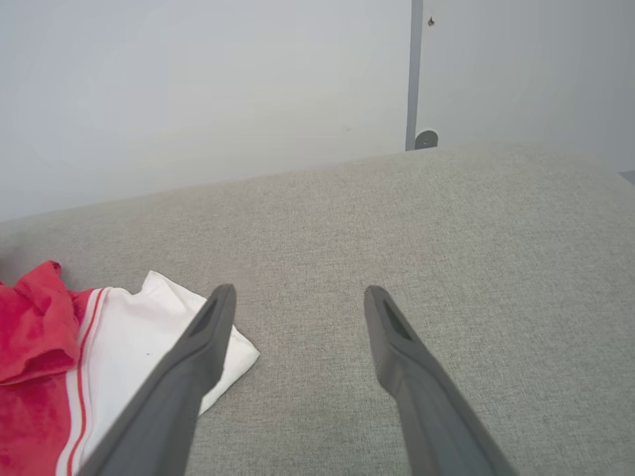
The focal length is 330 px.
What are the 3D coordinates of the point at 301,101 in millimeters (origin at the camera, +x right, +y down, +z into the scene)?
(-27, -220, 543)

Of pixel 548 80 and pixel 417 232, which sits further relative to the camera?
pixel 548 80

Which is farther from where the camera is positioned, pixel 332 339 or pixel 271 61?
pixel 271 61

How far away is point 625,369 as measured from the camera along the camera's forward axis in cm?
18.6

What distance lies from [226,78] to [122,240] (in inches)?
12.31

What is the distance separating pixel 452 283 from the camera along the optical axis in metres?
0.240

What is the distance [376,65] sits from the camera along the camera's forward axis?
520mm

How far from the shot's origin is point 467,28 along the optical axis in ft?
1.797

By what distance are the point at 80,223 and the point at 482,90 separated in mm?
675

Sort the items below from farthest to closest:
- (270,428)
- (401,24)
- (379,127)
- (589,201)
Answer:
(379,127), (401,24), (589,201), (270,428)

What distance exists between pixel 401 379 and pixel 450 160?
34.6cm

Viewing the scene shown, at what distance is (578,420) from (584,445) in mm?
13

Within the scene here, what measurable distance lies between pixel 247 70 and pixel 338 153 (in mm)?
203

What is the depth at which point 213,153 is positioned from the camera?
0.585 m

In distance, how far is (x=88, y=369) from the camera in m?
0.208

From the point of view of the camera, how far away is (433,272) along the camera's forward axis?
0.816ft

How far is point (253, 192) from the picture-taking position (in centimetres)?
38.1

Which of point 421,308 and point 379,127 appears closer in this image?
point 421,308

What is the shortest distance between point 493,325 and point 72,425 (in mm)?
278

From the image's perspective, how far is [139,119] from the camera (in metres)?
0.534

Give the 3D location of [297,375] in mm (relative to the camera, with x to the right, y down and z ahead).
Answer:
(-12, 87, 199)

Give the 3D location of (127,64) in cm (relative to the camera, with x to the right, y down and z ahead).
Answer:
(-28.4, -26.0, 48.3)

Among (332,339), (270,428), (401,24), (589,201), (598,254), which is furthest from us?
(401,24)
